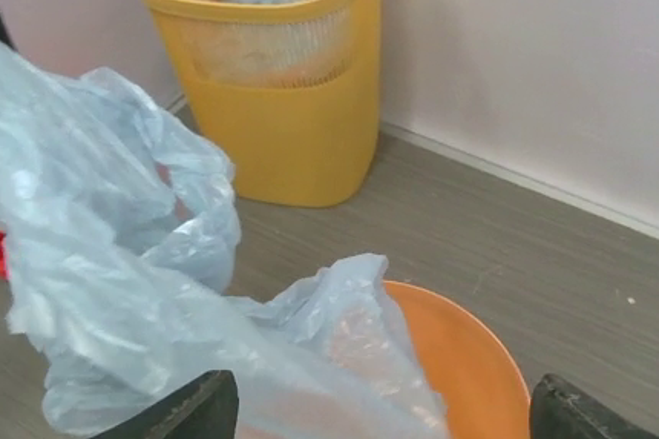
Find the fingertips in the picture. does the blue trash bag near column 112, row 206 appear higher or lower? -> Higher.
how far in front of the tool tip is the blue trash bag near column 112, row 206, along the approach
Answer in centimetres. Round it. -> Approx. 11 centimetres.
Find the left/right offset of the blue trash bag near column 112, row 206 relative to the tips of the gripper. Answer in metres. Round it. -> Left 0.10 metres.
